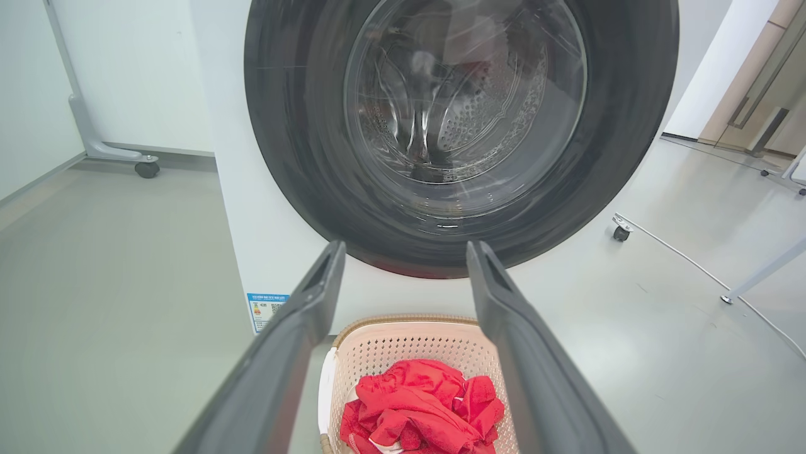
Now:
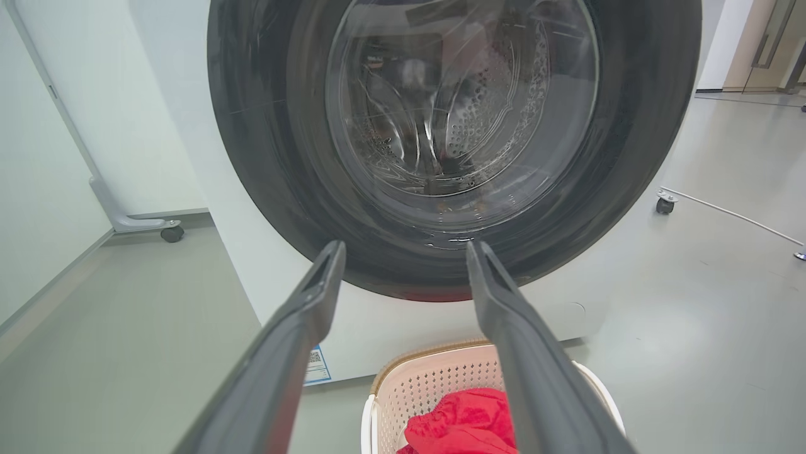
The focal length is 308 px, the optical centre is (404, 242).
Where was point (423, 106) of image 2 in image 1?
[425, 97]
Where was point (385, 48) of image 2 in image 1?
[404, 36]
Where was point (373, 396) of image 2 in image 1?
[334, 349]
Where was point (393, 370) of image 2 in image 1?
[355, 330]
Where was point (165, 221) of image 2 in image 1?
[142, 154]
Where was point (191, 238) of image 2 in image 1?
[166, 177]
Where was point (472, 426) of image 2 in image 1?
[418, 388]
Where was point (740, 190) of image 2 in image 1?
[690, 233]
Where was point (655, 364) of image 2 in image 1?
[583, 367]
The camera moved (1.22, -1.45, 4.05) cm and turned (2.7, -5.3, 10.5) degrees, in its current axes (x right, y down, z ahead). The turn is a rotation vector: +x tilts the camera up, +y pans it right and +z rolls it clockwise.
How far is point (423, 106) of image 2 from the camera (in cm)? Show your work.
In image 1: (425, 97)
Lens distortion: small
With the camera's turn undone = (425, 97) rotated by (-2.7, 5.3, -10.5) degrees = (428, 109)
Shift in x = 428 - 423 = 5 px, too small to triangulate
Depth: about 35.9 cm
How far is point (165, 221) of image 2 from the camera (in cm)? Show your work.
In image 1: (142, 154)
Lens distortion: too large to triangulate
Depth: about 113.7 cm
